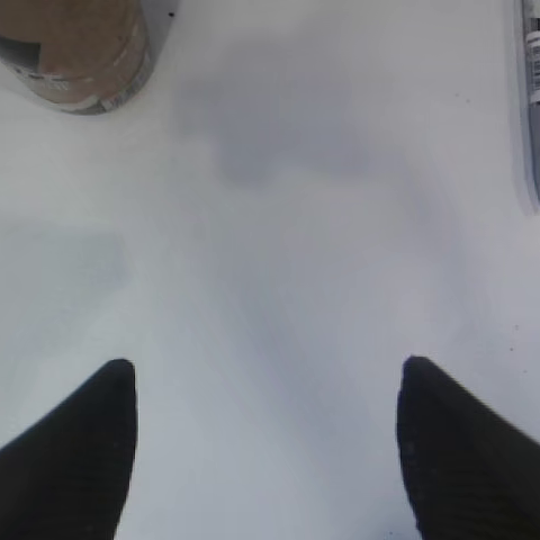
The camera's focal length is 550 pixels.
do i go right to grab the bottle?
No.
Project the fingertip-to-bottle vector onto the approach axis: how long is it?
Roughly 4 inches ahead of the tips.
